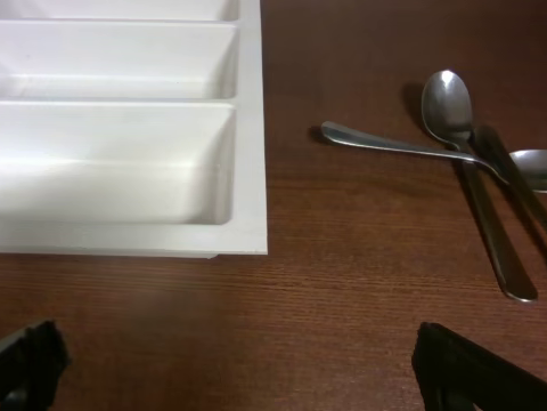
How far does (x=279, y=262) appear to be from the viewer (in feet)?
0.763

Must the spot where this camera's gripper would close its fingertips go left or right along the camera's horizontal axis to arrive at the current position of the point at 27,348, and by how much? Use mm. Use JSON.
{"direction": "left", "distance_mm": 44}

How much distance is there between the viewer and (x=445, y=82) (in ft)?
0.987

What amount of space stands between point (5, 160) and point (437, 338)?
0.296 m

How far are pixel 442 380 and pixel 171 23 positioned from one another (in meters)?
0.308

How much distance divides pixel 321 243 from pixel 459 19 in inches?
13.77

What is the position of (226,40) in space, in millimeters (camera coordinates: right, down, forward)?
(-40, -138, 306)

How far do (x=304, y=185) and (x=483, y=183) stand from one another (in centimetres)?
13.2

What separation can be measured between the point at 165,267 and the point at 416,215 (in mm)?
172

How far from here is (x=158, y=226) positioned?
0.177 metres

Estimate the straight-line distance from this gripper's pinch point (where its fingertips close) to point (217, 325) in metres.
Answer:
0.118

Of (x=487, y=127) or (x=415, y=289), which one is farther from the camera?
(x=487, y=127)

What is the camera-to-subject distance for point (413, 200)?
0.272 metres

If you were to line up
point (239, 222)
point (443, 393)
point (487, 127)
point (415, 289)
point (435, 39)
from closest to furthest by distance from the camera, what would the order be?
point (443, 393), point (239, 222), point (415, 289), point (487, 127), point (435, 39)

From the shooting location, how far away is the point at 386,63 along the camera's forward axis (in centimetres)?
37.2

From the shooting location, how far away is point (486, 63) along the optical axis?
0.385 m

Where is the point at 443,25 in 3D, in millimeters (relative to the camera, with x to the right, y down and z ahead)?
(186, -198, 426)

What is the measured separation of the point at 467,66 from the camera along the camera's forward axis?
379mm

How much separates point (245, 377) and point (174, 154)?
153mm

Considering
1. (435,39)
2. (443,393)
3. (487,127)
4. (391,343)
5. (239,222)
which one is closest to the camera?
(443,393)

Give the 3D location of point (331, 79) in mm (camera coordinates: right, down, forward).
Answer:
(52, -117, 349)

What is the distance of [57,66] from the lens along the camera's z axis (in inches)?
12.12

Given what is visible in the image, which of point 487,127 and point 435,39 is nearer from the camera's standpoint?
point 487,127

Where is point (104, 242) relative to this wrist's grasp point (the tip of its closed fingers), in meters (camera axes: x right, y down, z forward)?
(-0.071, -0.017, 0.075)

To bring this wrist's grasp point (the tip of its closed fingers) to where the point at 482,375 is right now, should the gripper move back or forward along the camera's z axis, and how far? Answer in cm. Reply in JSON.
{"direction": "back", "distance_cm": 2.1}

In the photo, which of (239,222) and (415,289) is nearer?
(239,222)

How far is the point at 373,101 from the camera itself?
13.21 inches
